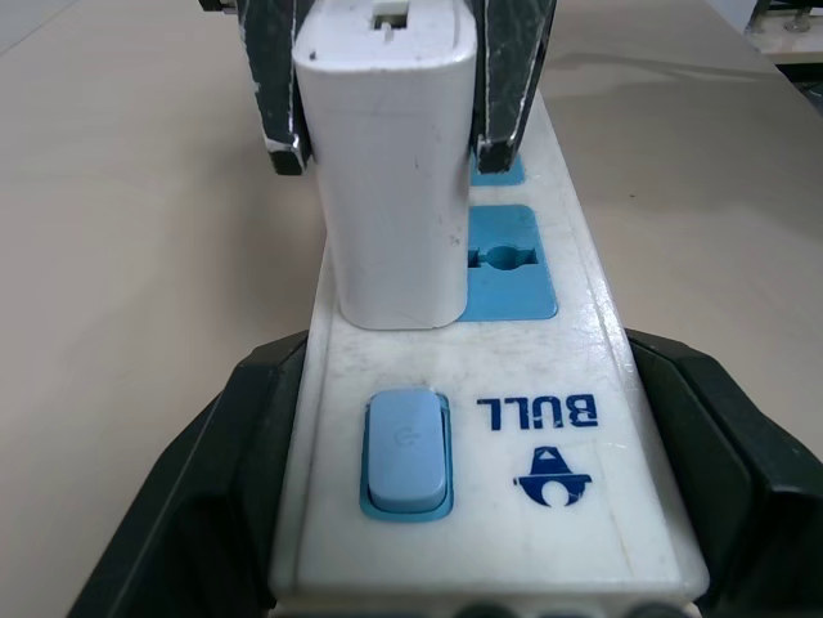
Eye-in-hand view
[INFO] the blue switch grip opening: 1.1 centimetres
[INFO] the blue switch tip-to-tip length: 1.8 centimetres
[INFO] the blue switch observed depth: 7.0 centimetres
